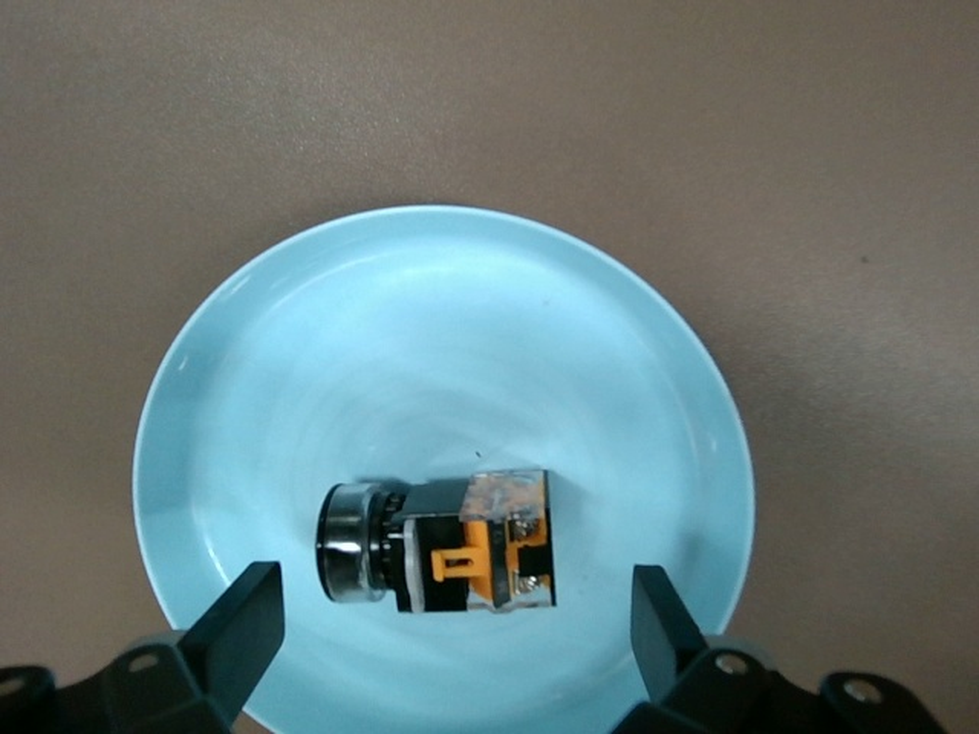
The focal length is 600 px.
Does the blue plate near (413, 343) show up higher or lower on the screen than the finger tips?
Higher

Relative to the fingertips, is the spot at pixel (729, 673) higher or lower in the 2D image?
Lower

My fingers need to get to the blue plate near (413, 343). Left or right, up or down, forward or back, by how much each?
Left by 14 millimeters, up by 70 millimeters, forward by 24 millimeters

